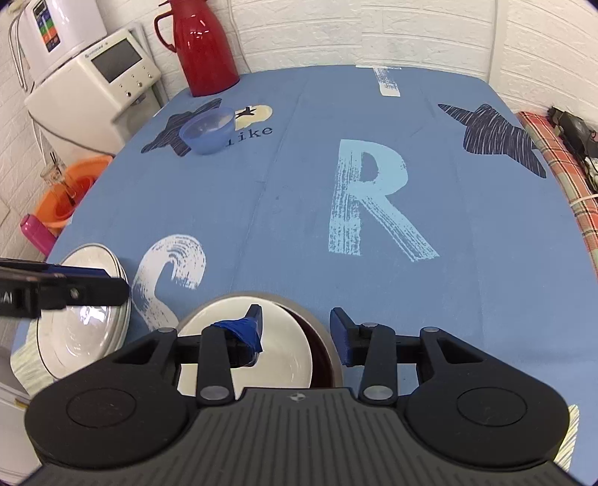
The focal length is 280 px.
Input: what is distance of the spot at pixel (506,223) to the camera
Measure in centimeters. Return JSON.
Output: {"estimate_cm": 26.8}
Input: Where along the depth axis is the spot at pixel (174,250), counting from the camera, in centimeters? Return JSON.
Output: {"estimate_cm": 32.4}
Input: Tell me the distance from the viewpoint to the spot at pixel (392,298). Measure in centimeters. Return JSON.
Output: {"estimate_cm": 24.6}
